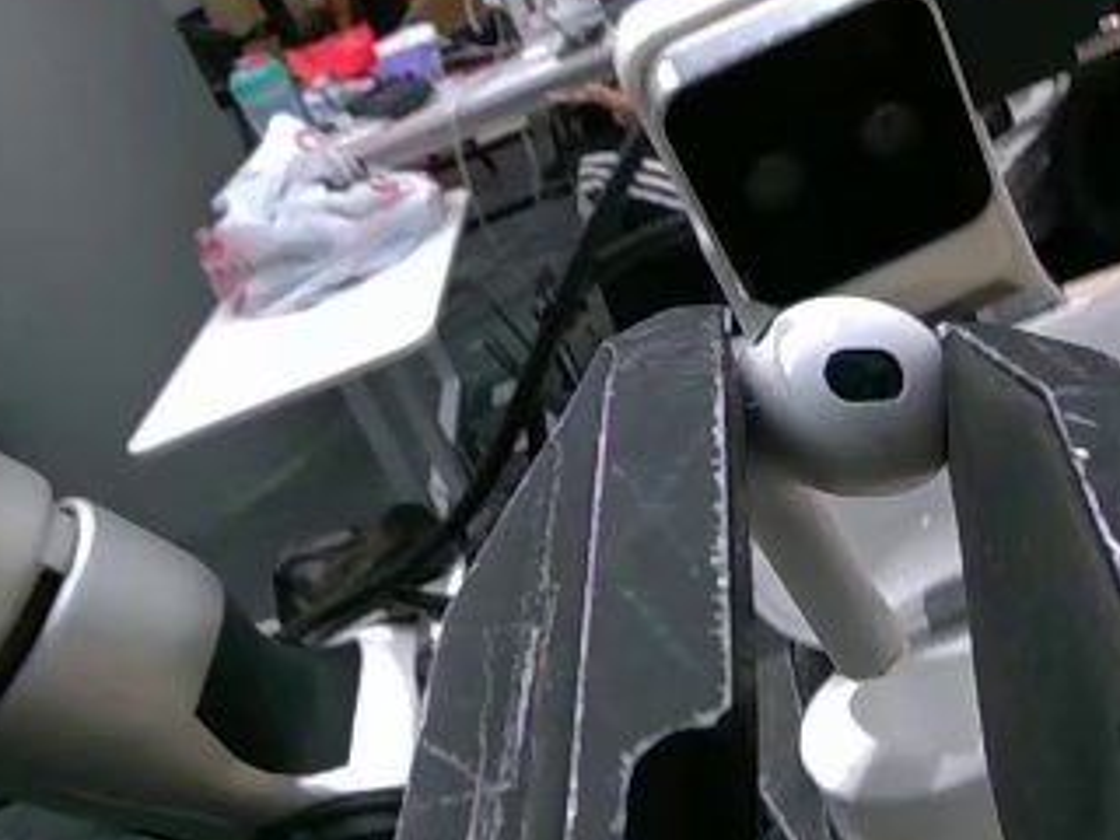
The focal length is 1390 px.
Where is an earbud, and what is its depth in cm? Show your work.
Location: (848, 372)
Endpoints: (841, 299), (841, 495)
Span in pixels = 495 − 299 = 196 px
Actual span ≈ 1.5 cm
Depth = focal length × actual span / span in pixels = 1390 × 1.5 / 196 = 10.6 cm
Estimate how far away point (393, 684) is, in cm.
34.5
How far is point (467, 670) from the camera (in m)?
0.065
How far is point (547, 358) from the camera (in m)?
0.278
